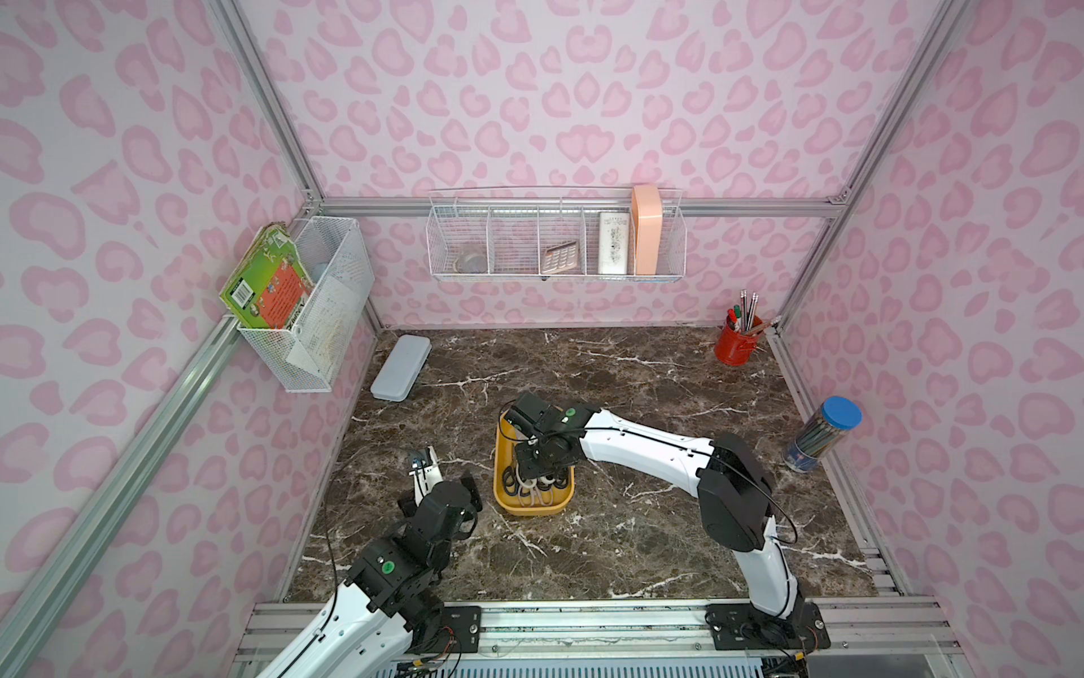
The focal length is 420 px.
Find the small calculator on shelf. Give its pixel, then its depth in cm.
(565, 256), 95.9 cm
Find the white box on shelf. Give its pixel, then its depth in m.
(613, 227), 0.935 m
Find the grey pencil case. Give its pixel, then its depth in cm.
(403, 362), 113.3 cm
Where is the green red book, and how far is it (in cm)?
(267, 289), 72.9 cm
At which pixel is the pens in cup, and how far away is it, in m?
(741, 318), 1.105 m
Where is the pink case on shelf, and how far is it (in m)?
(647, 203), 0.831 m
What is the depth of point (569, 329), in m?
1.225
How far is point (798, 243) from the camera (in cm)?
107.2
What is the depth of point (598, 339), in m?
1.203
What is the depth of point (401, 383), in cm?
108.2
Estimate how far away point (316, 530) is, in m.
0.874
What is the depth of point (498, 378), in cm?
112.2
